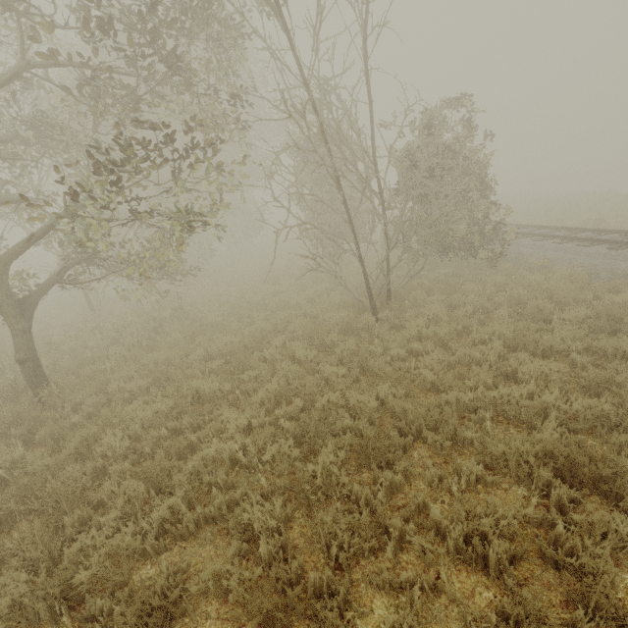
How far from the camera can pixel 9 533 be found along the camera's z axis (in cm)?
451

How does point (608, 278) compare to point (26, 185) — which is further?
point (26, 185)

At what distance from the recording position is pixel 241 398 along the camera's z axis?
20.9 feet

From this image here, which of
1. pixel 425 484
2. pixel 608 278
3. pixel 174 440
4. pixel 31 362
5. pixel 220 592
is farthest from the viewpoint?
pixel 608 278

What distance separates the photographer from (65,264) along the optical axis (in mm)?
7637

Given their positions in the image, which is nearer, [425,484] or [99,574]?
[99,574]

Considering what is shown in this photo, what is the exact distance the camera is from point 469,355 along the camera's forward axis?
6.91m

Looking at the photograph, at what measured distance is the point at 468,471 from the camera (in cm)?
402

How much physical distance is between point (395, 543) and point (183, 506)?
266 cm

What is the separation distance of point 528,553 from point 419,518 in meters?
1.09

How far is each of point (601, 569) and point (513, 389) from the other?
8.29ft

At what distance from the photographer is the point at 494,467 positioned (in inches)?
167

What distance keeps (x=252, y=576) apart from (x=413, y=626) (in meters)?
1.56

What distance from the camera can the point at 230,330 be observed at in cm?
971

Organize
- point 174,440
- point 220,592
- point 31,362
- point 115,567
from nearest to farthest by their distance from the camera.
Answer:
point 220,592 → point 115,567 → point 174,440 → point 31,362

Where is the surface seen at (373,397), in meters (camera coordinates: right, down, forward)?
(1.03, 1.46, 5.45)

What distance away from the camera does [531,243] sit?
12.9 m

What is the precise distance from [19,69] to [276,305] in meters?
8.56

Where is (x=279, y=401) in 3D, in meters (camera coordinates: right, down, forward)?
(-0.70, 1.76, 6.29)

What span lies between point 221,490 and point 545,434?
4567 millimetres

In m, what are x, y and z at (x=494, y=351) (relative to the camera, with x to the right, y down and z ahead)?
(3.56, 0.75, 6.21)
